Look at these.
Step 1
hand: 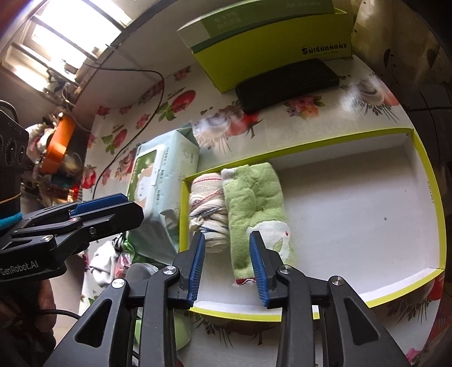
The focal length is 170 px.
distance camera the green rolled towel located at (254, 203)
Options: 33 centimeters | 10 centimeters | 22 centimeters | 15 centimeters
15 centimeters
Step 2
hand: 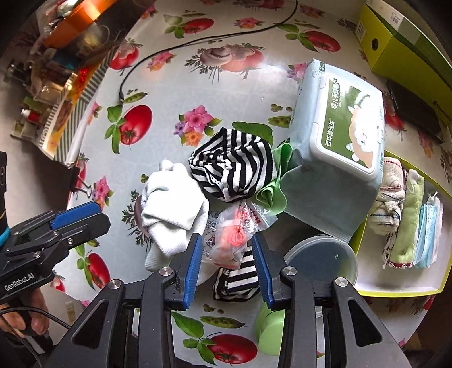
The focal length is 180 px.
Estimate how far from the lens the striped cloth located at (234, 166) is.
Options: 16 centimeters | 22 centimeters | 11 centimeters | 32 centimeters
16 centimeters
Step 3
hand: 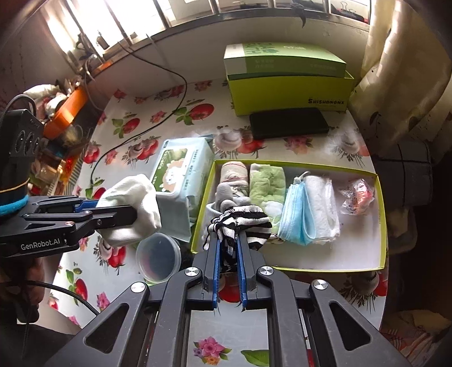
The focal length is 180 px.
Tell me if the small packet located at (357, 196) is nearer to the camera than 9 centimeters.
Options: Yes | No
No
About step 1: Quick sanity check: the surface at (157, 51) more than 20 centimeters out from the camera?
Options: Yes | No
Yes
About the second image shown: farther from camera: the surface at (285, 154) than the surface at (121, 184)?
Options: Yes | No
No
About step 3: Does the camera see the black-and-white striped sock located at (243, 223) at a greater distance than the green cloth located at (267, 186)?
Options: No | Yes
No
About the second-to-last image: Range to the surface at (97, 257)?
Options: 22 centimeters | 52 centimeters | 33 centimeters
22 centimeters
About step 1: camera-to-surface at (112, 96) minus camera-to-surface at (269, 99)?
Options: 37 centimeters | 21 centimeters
21 centimeters
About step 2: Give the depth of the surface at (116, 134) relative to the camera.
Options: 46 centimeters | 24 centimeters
24 centimeters
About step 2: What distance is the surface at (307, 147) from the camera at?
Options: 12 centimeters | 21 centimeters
12 centimeters
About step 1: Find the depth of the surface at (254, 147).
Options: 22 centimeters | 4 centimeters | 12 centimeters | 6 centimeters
22 centimeters
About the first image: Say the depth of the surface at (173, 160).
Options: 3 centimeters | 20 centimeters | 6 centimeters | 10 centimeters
20 centimeters
